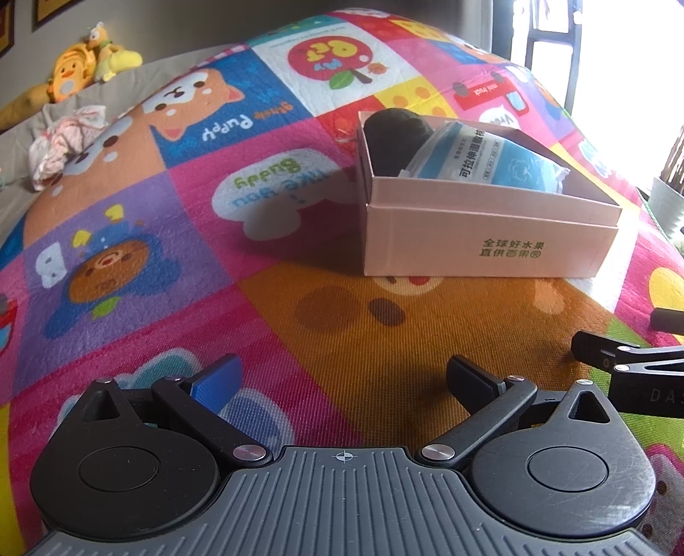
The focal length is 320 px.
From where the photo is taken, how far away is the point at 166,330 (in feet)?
0.569

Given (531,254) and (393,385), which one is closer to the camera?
(393,385)

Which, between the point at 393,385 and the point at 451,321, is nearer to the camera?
the point at 393,385

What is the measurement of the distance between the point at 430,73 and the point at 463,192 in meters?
0.377

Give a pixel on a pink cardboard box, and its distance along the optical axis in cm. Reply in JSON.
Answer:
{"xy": [491, 252], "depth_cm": 19.4}

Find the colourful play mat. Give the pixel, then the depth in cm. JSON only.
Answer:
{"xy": [213, 299], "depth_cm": 19.5}

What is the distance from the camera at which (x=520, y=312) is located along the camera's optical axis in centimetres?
18.5

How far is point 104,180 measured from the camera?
0.879 feet

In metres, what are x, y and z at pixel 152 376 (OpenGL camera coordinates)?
(-0.105, -0.051, -0.149)

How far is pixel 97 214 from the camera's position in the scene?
0.828 ft

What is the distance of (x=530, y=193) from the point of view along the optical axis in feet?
0.545

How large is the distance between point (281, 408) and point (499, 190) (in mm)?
167

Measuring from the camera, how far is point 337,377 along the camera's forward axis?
0.154m

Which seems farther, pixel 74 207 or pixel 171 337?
pixel 74 207

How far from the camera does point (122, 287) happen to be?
20.2 cm

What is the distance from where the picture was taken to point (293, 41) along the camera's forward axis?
0.413 meters

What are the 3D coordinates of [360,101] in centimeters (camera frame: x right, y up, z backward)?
(2.4, 24.9, -39.0)

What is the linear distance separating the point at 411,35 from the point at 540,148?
1.207 feet

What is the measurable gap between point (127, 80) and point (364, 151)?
1187mm
